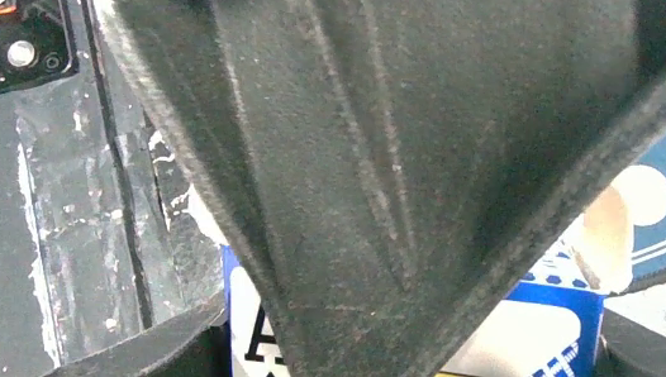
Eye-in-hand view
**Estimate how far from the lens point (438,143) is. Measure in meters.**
Maybe 0.064 meters.

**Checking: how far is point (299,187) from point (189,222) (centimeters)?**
That's roughly 35.0 centimeters.

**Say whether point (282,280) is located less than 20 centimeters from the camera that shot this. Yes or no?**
Yes.

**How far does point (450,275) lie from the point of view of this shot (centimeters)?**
Maybe 6.8 centimeters.

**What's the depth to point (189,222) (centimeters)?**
40.7 centimeters or so.

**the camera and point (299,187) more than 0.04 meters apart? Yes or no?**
Yes.

